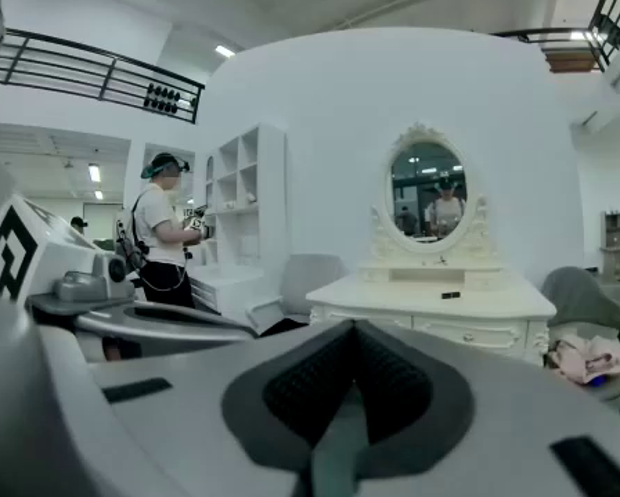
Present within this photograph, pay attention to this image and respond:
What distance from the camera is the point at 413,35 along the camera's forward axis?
83.7 cm

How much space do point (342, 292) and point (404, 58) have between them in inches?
58.12

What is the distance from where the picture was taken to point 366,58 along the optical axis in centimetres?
107.9

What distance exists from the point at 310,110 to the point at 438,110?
3.225 feet

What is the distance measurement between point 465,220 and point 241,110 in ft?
7.985

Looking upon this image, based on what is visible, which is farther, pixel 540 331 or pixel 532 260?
pixel 532 260

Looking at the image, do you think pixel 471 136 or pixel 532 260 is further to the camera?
pixel 471 136

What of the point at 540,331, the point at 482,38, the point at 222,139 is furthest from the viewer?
the point at 222,139

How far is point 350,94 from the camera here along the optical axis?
3.924 feet

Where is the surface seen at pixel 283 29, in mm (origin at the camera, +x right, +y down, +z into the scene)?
(-739, -3882, 2661)

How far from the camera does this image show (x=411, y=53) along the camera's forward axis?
0.872 meters

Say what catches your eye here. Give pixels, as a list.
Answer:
- oval mirror [431,190]
- person [162,229]

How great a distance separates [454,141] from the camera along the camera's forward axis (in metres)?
0.825

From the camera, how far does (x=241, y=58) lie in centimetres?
213.9

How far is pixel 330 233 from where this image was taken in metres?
1.428

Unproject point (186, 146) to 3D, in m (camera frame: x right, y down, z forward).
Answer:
(-2.071, -1.556, 3.022)

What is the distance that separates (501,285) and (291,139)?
171.9 centimetres

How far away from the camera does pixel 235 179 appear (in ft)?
5.834
